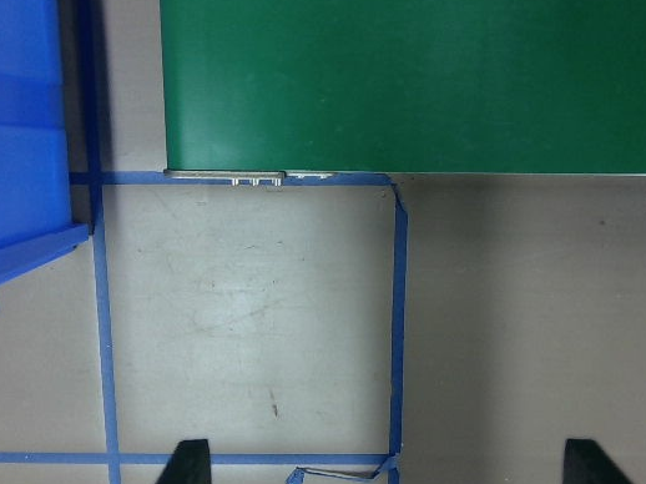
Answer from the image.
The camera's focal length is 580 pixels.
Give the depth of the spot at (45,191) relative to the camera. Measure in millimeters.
Maybe 431 mm.
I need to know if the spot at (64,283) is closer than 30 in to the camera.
yes
